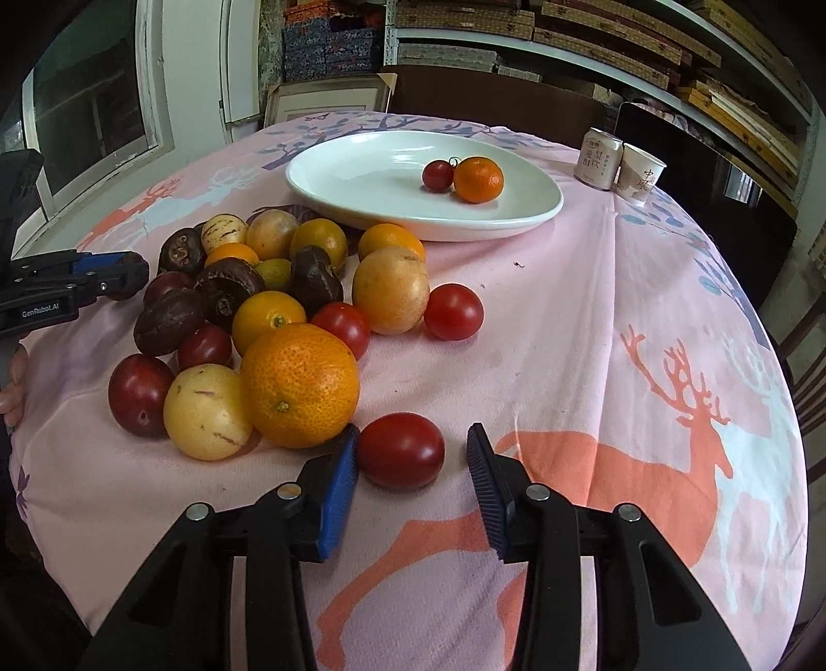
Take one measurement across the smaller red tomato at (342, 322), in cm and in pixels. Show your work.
Actual span ~ 2.6 cm
Opposite edges: (323, 306), (368, 343)
Span in the image = sqrt((368 - 323)**2 + (343 - 306)**2) = 58 px
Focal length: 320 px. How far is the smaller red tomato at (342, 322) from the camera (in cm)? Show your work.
Distance = focal length * actual span / span in the image = 320 * 2.6 / 58 = 14.3 cm
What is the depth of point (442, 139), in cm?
33.4
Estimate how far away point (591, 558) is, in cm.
9.0
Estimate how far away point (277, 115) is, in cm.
108.7
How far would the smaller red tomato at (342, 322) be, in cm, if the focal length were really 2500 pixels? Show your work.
Distance = focal length * actual span / span in the image = 2500 * 2.6 / 58 = 112.1 cm
